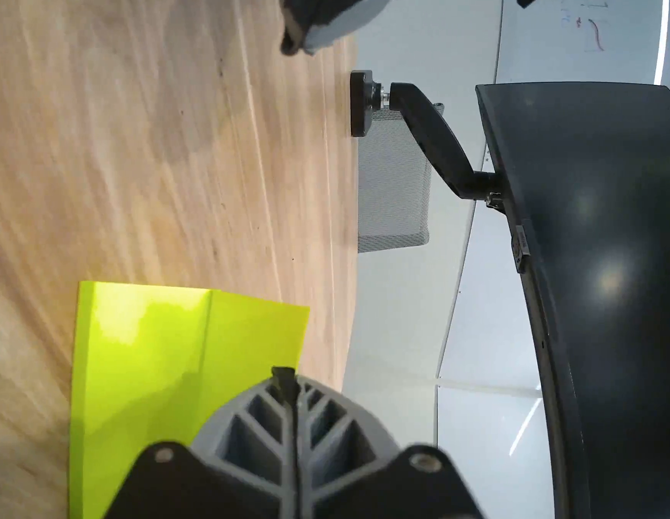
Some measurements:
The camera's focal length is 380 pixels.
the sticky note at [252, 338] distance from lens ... 14.3cm.
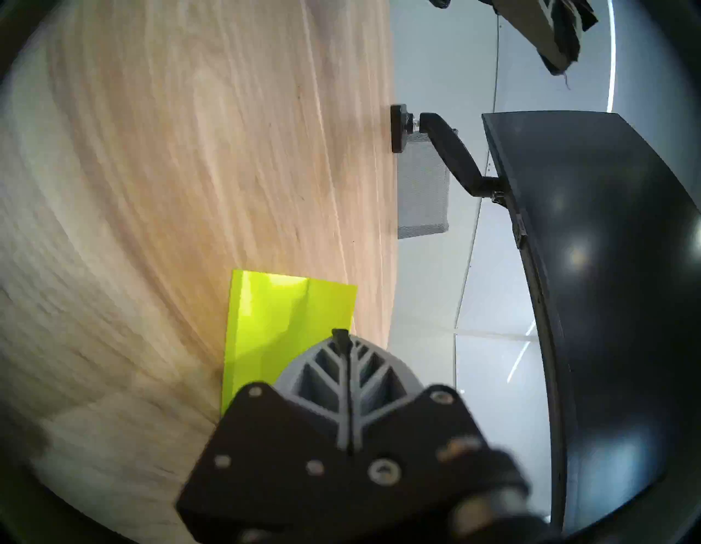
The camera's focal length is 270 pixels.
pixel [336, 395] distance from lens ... 7.9cm.
